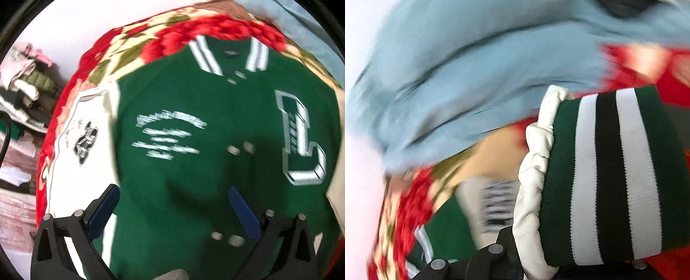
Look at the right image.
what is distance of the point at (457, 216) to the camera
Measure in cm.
26 centimeters.
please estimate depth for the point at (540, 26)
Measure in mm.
224 millimeters.
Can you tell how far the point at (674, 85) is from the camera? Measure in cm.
15 centimeters.
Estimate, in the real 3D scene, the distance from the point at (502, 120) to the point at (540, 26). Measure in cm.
15 centimeters.
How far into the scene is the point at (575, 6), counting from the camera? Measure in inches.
8 inches.
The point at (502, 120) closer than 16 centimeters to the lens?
No.
